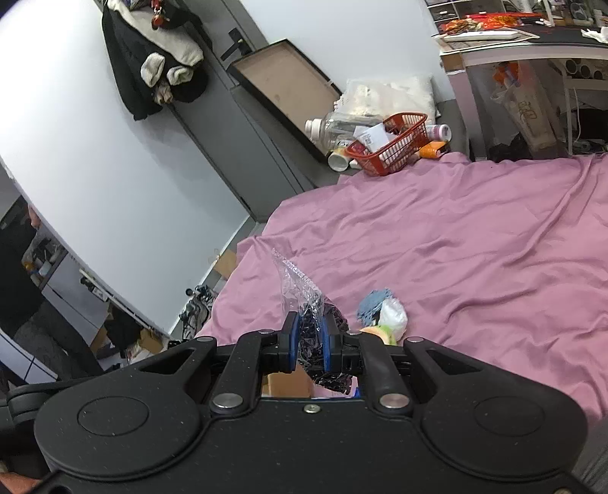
Operator: Depth estimate for the blue-grey @ (374, 302), please. Measure in mm. Reply in plain English.
Robot: It's 374 mm away.
Operator: camera to the surface at (398, 390) distance pls
Measure in mm. Reply in plain English.
Robot: Close to 60 mm.
Operator: Compare the surface at (507, 168) with the surface at (191, 384): which one is closer to the camera? Reply in plain English.
Robot: The surface at (191, 384).
Operator: What's the 3D distance the surface at (363, 157) to the blue-grey @ (374, 302)? Measure in mm. Reply in plain English.
Robot: 356 mm
Operator: Estimate the camera's range to the surface at (326, 40). Measure in mm. Reply in plain English.
Robot: I'd estimate 814 mm.
